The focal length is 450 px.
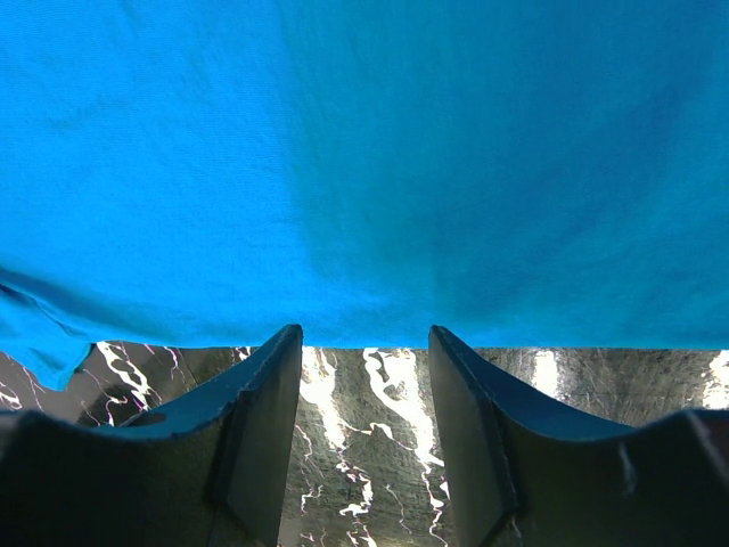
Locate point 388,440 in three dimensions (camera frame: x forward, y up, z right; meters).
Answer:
(0.219, -0.080, 0.010)

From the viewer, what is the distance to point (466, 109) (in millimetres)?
123

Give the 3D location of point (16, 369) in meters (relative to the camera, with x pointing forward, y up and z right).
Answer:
(0.309, -0.064, -0.247)

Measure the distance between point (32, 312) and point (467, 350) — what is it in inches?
9.26

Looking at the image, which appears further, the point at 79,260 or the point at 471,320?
the point at 79,260

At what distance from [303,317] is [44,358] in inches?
7.04

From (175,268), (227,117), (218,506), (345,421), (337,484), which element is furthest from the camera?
(337,484)

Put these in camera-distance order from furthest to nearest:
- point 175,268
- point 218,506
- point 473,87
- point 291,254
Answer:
point 175,268 > point 291,254 > point 473,87 > point 218,506

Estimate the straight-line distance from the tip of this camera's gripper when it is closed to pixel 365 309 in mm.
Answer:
25

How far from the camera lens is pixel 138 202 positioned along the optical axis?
0.590 feet

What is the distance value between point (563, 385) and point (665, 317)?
46mm

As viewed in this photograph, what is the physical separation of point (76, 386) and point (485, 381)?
301 millimetres

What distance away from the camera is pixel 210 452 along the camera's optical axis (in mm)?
65

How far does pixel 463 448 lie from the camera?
9.9 centimetres

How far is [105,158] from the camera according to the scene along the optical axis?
0.172 metres

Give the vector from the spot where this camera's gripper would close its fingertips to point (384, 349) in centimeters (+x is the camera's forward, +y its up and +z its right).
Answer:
(3.7, -1.0, 0.8)

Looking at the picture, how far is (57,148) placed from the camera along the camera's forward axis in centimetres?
17.7

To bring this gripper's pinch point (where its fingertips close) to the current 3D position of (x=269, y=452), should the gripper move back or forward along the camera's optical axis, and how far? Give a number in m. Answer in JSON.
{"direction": "back", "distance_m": 0.048}

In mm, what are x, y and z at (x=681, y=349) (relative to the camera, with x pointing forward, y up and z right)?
(140, -22, 99)

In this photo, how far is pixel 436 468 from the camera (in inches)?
8.64

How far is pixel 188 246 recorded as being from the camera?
0.185 m

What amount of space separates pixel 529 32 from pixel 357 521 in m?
0.274

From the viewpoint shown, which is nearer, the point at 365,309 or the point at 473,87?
the point at 473,87

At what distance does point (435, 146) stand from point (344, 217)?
41 millimetres

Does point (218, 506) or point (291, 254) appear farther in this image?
point (291, 254)

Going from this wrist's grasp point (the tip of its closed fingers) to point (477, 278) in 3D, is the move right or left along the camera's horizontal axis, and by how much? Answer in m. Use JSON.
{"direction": "right", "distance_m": 0.038}

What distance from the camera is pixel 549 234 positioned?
13.5 cm
